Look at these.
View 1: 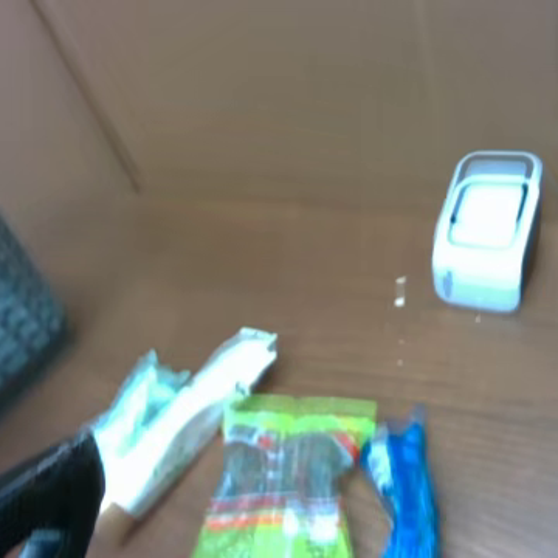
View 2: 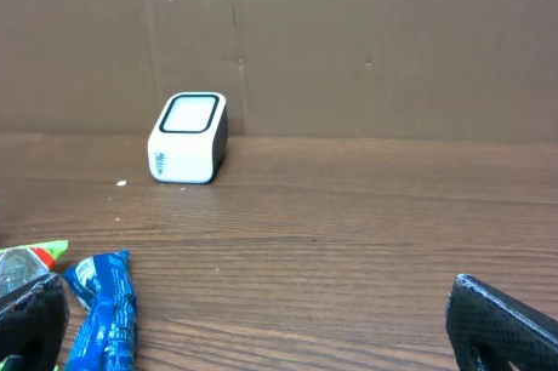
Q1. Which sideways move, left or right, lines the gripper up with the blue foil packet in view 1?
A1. right

